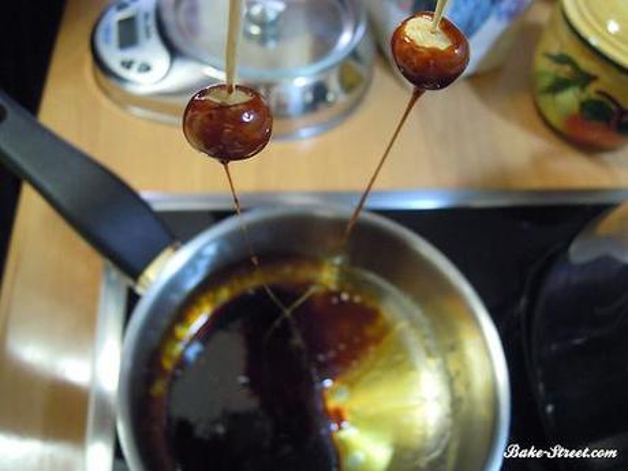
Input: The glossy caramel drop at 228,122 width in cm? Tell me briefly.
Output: Probably around 2.4 centimeters.
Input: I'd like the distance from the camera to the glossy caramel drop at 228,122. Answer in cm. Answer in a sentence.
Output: I'd say 28.0 centimeters.
